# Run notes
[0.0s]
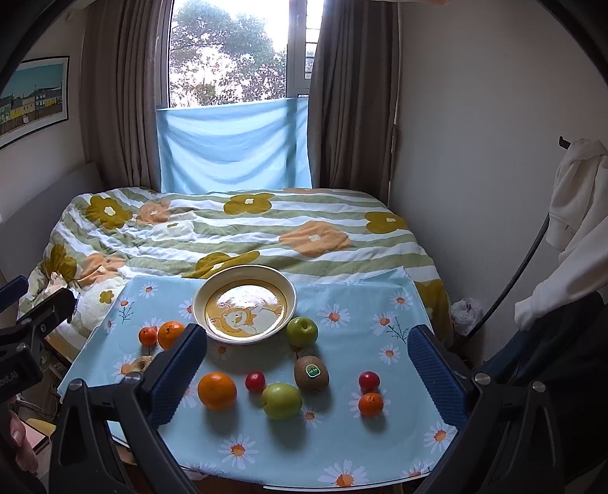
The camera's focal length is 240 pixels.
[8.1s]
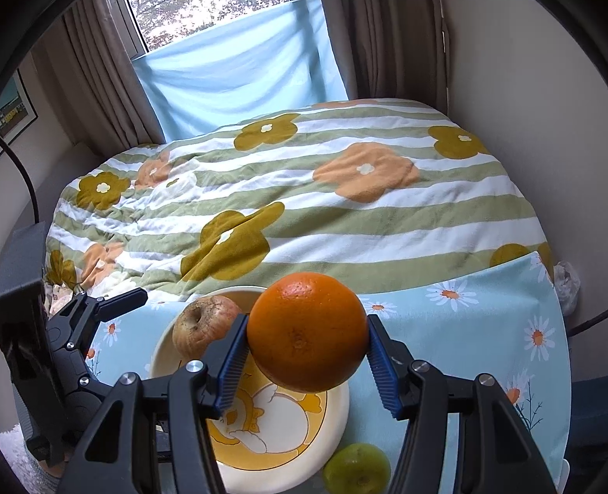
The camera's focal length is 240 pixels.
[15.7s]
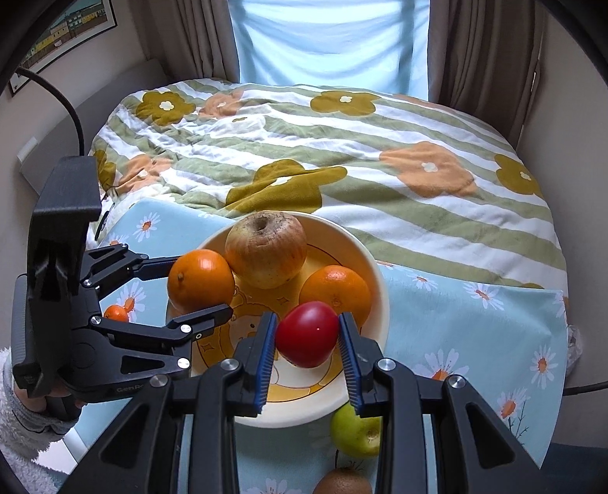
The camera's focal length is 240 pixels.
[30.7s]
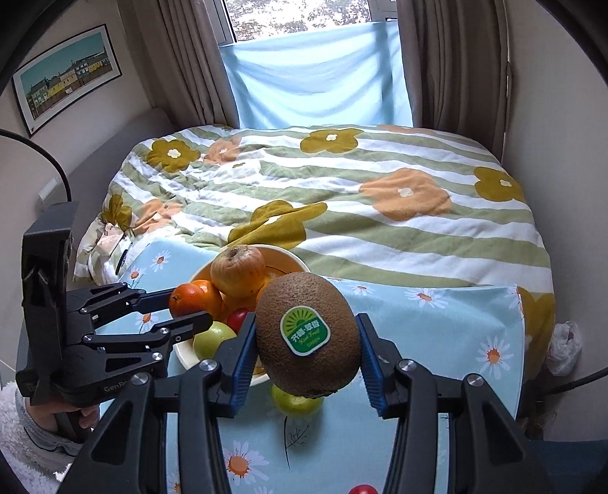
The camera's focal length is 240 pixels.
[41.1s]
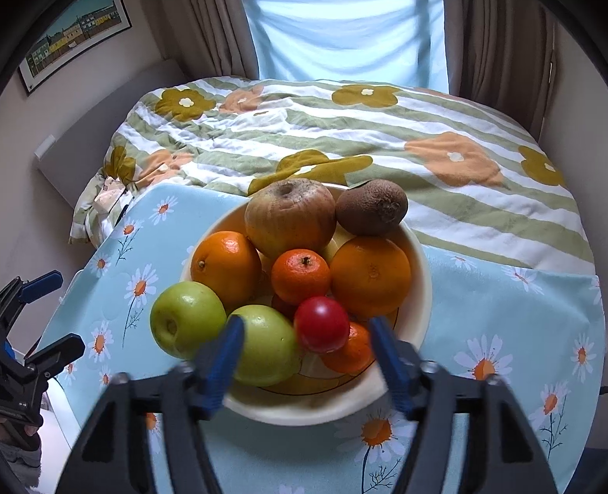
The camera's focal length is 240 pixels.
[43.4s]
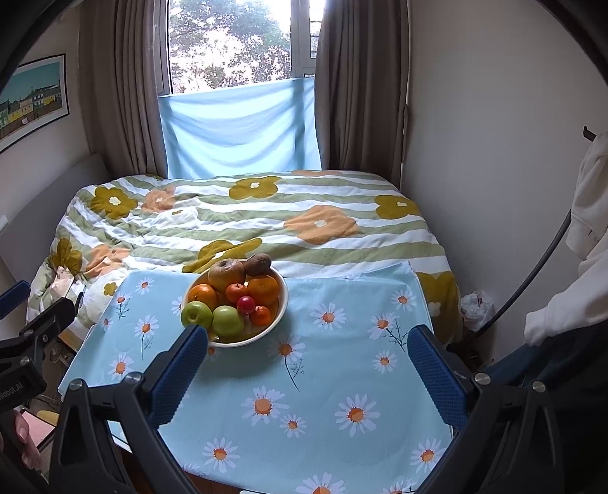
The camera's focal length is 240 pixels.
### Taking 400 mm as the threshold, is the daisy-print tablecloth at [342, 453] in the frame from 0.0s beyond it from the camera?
no

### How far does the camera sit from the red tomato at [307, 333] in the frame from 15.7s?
approximately 99 mm

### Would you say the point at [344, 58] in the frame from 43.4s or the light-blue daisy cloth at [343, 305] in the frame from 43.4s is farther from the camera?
the point at [344, 58] in the frame from 43.4s

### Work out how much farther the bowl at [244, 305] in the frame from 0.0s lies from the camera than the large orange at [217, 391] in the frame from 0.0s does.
approximately 182 mm

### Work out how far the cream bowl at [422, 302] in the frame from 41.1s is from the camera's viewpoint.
approximately 140 mm

